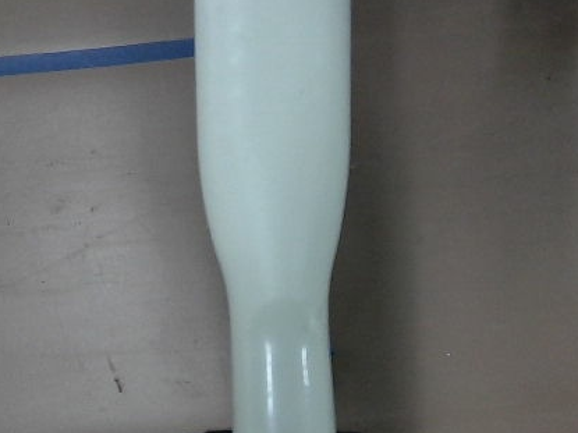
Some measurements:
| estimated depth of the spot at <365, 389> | 0.404 m |
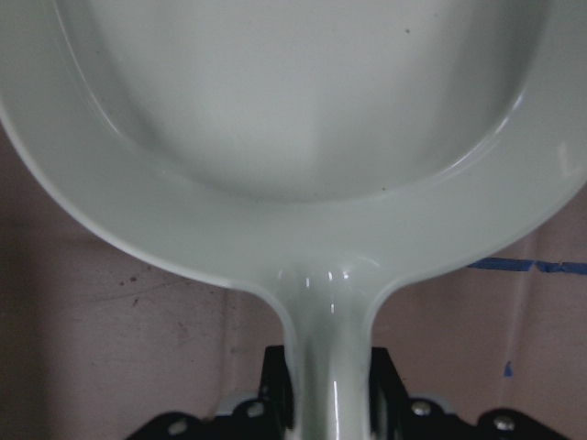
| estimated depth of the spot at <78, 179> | 0.152 m |
